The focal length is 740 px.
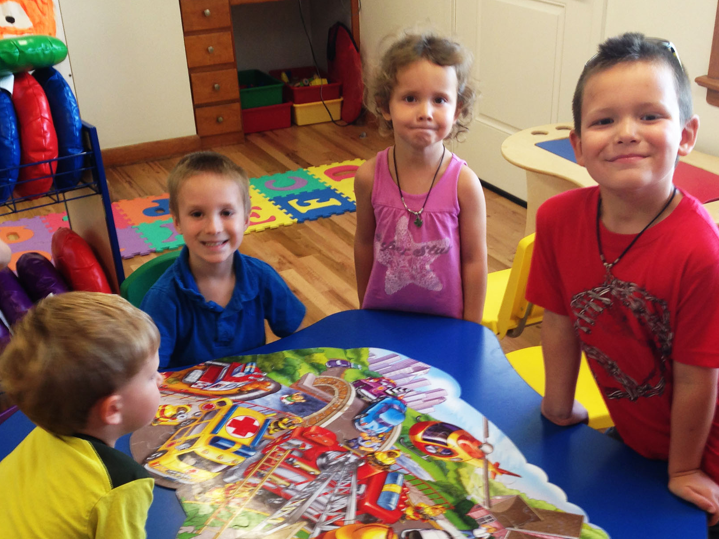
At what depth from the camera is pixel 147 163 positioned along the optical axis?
3.90 m

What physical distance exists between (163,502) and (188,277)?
0.50 metres

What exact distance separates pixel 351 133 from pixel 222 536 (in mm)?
3453

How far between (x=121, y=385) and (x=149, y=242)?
89.1 inches

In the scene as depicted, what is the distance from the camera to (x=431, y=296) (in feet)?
5.11

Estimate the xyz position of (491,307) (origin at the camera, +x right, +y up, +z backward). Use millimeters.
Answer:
(312, -89, -1779)

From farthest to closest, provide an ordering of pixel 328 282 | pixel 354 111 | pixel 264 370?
pixel 354 111 > pixel 328 282 > pixel 264 370

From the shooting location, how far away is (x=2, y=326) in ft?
6.21

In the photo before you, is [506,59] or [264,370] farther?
[506,59]

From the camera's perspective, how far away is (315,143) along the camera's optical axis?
407cm

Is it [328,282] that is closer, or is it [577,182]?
[577,182]

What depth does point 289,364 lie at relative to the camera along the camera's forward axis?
1266 millimetres

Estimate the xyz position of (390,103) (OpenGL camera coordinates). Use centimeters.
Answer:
(6, 33, -150)

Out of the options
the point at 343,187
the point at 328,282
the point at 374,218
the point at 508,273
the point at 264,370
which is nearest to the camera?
the point at 264,370

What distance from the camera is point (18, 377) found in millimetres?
861

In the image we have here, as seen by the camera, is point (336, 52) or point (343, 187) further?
point (336, 52)

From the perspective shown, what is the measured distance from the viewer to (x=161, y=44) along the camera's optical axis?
3.71 metres

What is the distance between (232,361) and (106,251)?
1.03 meters

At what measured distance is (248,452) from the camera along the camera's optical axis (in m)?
1.05

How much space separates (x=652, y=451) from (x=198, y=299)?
2.61 ft

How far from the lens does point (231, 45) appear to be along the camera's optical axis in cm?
387

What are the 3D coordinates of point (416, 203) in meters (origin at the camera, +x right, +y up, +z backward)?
(0.11, 0.14, -1.52)

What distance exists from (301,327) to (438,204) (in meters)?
1.01
